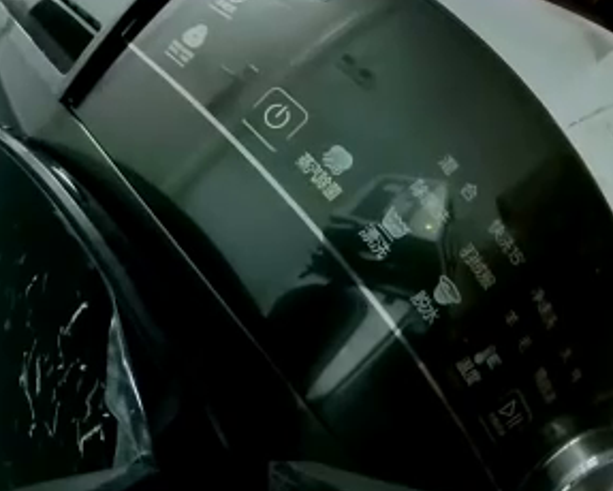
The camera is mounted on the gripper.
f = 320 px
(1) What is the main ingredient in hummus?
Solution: Chickpeas
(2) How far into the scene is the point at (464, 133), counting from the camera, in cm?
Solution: 11.1
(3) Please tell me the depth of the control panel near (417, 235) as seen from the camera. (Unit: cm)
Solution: 11.1
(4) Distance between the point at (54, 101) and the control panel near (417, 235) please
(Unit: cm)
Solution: 17.6
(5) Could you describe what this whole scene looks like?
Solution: A glossy dark appliance panel, which looks like a washing machine's, fills most of the view at a steep tilt. It has pale icons and Chinese labels, including a power symbol, with a light line running diagonally across it and part of a shiny round knob at the bottom right. A dark, glossy area with bright streaks sits at the left edge.
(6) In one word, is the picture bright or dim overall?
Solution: Dim
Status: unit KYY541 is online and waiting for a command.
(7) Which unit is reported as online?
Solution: Unit KYY541
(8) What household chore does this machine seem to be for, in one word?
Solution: Laundry
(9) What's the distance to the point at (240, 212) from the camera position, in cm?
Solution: 11.7
